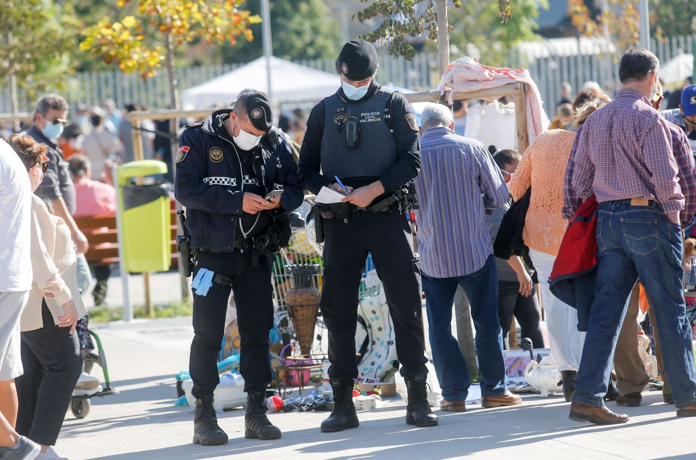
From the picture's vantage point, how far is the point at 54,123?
15.9 metres

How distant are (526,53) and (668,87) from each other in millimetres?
12603

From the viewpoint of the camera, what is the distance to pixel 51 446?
1096 centimetres

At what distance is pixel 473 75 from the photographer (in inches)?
575

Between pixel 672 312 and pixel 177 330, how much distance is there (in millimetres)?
10322

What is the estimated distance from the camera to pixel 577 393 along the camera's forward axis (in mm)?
11094

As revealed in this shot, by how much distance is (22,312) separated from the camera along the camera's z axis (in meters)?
10.5

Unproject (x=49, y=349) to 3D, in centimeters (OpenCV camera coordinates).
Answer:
(-166, 66, 1085)

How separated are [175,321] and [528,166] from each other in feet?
32.0

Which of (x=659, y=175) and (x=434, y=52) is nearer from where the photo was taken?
(x=659, y=175)

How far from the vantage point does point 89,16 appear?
7069 centimetres

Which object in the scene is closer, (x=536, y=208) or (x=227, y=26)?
(x=536, y=208)

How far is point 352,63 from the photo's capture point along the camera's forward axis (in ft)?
37.6

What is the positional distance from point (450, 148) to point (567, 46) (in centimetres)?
6809

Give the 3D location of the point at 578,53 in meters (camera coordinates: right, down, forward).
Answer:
(5.13, -3.93, 43.37)

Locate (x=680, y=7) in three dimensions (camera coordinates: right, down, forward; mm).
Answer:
(8741, -5844, 51281)

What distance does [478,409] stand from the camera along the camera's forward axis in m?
12.6

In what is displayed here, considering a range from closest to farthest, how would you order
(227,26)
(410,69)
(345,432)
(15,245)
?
(15,245)
(345,432)
(227,26)
(410,69)

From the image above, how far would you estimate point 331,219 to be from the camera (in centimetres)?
1156

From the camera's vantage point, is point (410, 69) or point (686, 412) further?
point (410, 69)

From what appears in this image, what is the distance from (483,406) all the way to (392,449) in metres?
2.29

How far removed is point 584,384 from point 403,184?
157cm

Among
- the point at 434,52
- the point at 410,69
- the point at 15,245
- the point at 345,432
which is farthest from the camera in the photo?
the point at 434,52
